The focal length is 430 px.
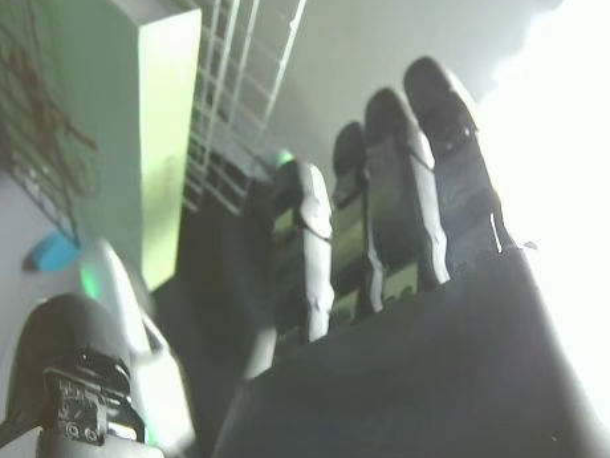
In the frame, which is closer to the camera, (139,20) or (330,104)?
(139,20)

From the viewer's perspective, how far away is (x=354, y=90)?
0.413 meters

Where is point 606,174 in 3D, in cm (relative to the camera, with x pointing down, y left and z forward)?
(-4.6, -25.4, 34.3)

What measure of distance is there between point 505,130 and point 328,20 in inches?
7.28

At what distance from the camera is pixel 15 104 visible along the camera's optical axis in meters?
0.277

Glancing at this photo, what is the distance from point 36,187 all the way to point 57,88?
0.154 meters

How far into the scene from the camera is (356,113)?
425 millimetres

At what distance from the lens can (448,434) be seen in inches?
2.37

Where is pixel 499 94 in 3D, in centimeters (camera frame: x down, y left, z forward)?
(-11.2, -16.2, 35.1)

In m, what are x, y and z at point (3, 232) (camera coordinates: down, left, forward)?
(0.004, 0.270, 0.410)

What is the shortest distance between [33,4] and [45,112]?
7.0 centimetres

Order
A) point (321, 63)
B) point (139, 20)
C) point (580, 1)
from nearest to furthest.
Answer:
point (139, 20) < point (580, 1) < point (321, 63)

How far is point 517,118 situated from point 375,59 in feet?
0.442

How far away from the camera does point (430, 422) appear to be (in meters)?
0.063

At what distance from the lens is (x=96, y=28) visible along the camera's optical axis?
6.69 inches

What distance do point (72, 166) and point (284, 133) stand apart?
252mm

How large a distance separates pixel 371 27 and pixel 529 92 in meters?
0.144

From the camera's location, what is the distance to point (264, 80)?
44.6 centimetres

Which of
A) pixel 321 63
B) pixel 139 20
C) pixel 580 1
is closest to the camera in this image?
pixel 139 20

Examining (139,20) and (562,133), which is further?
(562,133)

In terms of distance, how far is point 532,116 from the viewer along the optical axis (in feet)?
1.139

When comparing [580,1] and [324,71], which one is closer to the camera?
[580,1]

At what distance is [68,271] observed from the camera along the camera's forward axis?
1.764 ft
